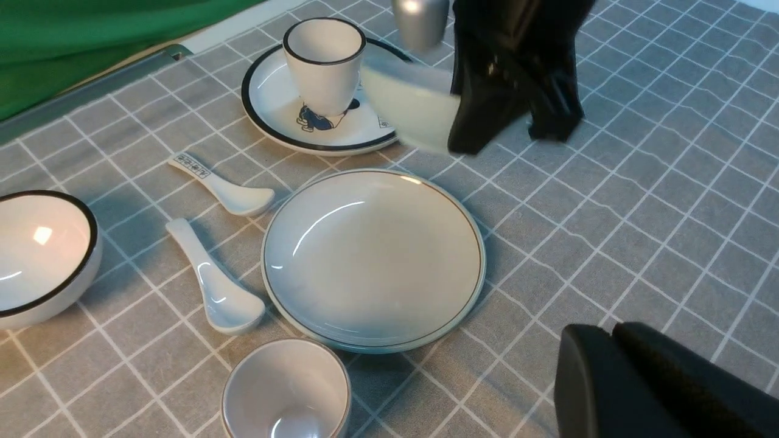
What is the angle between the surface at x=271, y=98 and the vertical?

71°

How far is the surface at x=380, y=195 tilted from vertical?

69°

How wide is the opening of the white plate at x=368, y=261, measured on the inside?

16.6 cm

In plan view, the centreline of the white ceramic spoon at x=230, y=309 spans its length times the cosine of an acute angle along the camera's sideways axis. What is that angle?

46°

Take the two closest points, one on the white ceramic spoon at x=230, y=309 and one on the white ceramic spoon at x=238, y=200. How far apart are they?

3.3 cm

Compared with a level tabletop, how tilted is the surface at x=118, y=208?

0°

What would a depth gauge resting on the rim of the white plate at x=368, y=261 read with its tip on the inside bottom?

1.4 cm

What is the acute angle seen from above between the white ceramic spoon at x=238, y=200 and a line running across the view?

30°

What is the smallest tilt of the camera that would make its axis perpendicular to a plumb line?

52°

